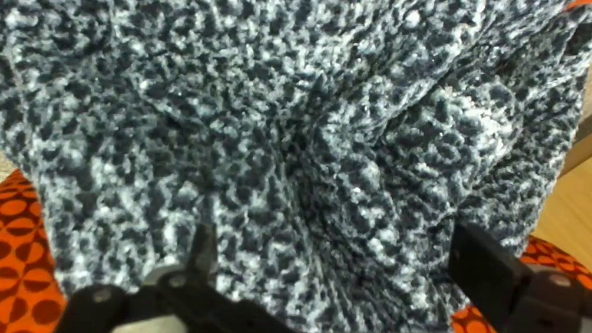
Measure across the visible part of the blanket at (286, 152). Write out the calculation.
Physical span ~ 37.1 cm
Opposite edges: (3, 152), (566, 152)
Span in pixels = 566 - 3 = 563 px
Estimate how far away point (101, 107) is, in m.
0.211
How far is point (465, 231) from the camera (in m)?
0.146
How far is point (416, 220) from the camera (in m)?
0.239
